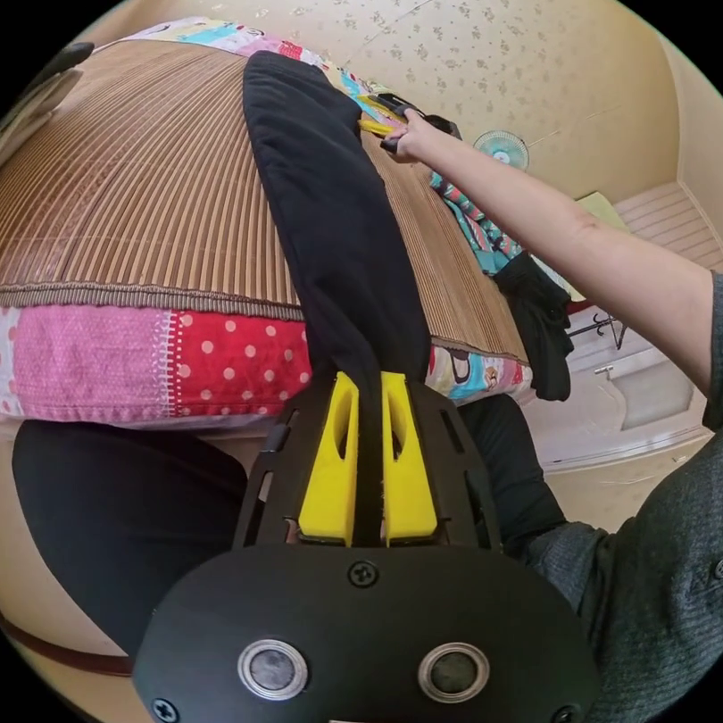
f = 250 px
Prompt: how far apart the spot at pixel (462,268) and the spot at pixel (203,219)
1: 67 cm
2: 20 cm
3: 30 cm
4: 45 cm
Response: 1: 67 cm

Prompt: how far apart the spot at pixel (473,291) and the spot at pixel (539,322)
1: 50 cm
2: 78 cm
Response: 1: 50 cm

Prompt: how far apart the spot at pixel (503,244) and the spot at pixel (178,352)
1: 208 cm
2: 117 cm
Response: 2: 117 cm

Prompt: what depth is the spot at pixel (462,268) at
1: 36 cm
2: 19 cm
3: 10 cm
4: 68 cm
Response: 4: 68 cm

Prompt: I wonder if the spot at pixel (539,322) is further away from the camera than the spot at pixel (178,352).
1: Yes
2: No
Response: 1: Yes

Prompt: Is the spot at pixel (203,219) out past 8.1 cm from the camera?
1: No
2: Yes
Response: 2: Yes

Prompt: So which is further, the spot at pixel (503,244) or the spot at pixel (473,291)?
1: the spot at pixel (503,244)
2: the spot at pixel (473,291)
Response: 1: the spot at pixel (503,244)

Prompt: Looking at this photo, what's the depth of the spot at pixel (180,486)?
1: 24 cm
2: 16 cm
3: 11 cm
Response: 2: 16 cm

